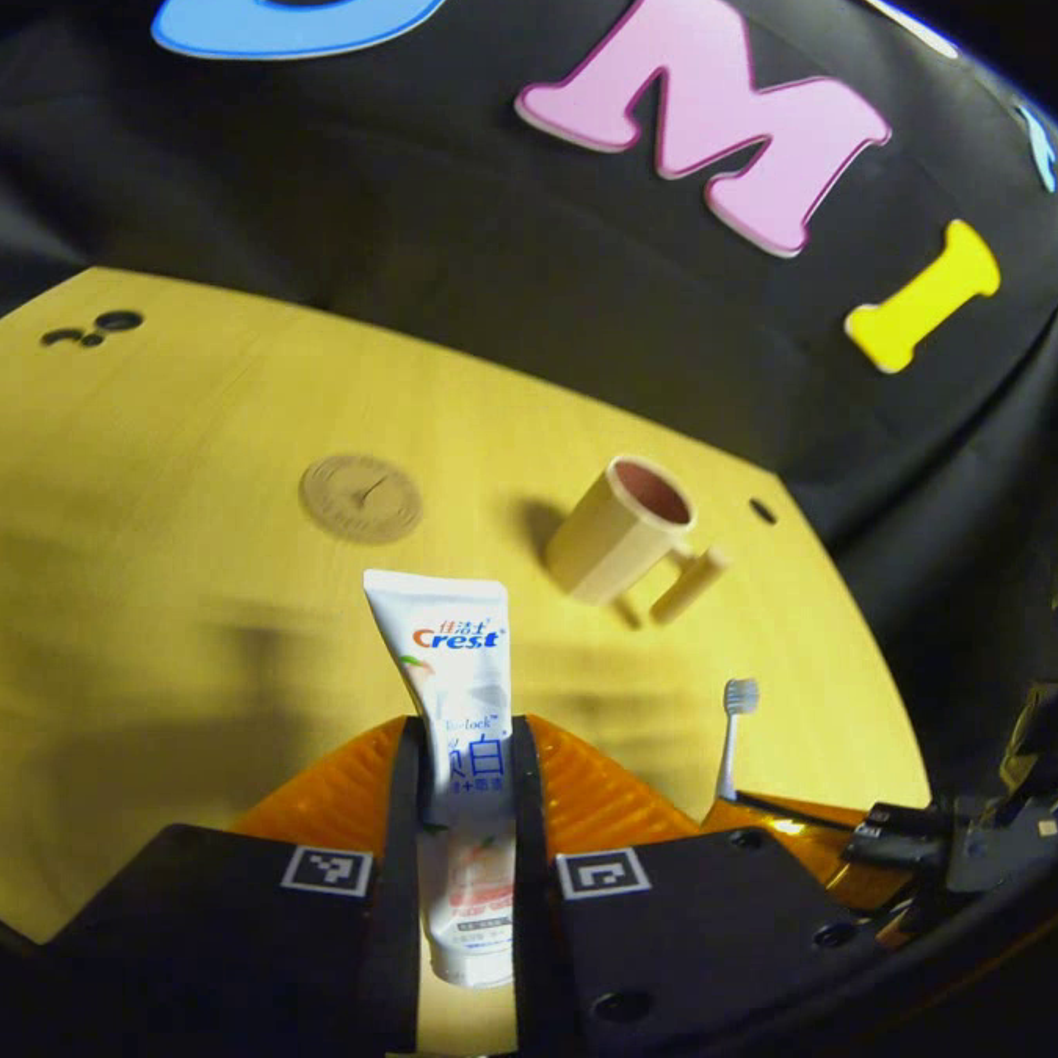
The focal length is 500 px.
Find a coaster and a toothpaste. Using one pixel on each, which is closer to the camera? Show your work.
Coaster: at (362, 499), depth ≈ 36.9 cm
Toothpaste: at (461, 723), depth ≈ 12.3 cm
Compare the depths: 12.3 < 36.9
Closer: toothpaste
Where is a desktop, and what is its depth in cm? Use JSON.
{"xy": [96, 588], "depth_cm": 22.4}
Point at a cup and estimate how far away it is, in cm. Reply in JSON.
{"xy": [626, 530], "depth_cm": 32.6}
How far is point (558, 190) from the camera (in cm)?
38.6
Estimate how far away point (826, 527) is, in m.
0.862
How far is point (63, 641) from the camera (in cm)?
19.2
